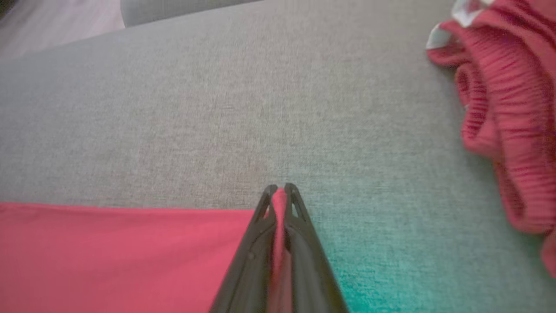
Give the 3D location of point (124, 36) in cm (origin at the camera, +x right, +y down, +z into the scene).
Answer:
(-16.7, -14.9, 22.5)

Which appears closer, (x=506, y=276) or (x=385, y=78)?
(x=506, y=276)

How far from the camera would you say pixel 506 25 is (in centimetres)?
8.4

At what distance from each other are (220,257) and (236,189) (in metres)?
0.036

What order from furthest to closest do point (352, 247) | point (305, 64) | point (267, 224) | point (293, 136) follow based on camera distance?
point (305, 64)
point (293, 136)
point (352, 247)
point (267, 224)

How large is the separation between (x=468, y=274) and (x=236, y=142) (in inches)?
5.28

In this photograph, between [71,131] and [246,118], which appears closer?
[246,118]

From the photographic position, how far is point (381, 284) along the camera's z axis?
94mm

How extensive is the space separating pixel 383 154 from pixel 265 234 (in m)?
0.082

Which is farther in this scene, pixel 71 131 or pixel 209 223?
pixel 71 131

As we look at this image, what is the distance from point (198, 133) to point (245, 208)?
0.202 feet

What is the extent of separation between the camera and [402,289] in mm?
92

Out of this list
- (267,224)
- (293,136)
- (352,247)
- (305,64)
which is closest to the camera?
(267,224)

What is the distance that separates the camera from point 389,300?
0.300 feet

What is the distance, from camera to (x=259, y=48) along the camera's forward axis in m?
0.171

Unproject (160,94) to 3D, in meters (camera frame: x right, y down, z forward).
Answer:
(-0.089, -0.060, 0.161)

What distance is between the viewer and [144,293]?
10.4 centimetres

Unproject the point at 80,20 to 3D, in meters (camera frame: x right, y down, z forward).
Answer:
(-1.084, -0.842, 1.102)

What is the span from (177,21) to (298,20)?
13.7 cm

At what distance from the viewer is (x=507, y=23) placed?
8.4 centimetres

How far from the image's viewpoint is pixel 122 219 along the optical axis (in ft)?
0.405

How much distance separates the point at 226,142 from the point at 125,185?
0.069m

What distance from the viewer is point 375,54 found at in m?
0.150
